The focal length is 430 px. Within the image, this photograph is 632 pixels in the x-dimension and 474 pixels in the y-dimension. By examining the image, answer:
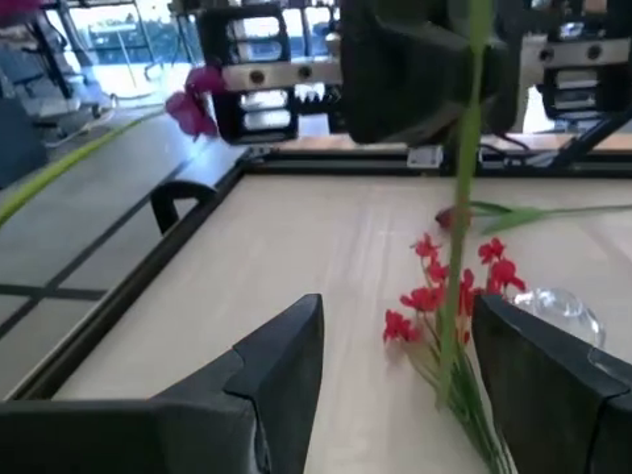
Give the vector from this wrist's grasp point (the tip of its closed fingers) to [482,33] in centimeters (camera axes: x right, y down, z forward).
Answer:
(2.5, -7.6, 0.5)

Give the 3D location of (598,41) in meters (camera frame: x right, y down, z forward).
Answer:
(0.115, -0.080, 0.163)

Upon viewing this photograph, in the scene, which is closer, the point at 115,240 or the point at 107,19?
the point at 115,240

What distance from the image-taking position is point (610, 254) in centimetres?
45.7

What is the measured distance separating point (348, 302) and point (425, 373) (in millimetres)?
120

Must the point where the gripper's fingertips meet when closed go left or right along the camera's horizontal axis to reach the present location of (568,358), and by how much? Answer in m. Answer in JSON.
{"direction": "right", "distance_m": 0.020}

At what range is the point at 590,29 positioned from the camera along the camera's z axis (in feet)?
0.532

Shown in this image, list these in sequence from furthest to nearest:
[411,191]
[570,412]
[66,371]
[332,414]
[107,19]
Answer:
[107,19] → [411,191] → [66,371] → [332,414] → [570,412]

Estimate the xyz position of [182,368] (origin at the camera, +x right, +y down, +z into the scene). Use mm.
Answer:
(-123, 122, 407)

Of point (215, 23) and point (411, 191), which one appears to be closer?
point (215, 23)

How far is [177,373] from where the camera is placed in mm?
403

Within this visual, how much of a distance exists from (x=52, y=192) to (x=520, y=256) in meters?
2.961

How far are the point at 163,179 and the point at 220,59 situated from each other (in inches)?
109.37

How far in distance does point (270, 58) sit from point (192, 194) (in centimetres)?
50.1

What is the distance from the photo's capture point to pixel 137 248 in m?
2.139

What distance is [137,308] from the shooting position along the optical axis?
0.486m

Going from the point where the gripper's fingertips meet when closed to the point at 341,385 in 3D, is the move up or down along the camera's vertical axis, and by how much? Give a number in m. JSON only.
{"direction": "down", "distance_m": 0.108}

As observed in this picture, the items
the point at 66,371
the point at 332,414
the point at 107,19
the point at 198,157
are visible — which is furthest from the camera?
the point at 107,19

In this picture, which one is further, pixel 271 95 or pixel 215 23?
pixel 271 95

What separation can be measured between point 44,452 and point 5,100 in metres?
3.548

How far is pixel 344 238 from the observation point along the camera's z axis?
0.552m

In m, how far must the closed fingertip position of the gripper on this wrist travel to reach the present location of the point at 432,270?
0.299

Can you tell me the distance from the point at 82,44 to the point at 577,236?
496.8 centimetres

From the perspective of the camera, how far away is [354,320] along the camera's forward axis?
42.9 cm

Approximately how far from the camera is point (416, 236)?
21.06 inches

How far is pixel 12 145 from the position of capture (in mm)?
2938

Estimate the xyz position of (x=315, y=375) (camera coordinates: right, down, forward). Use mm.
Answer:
(0, 30, 93)
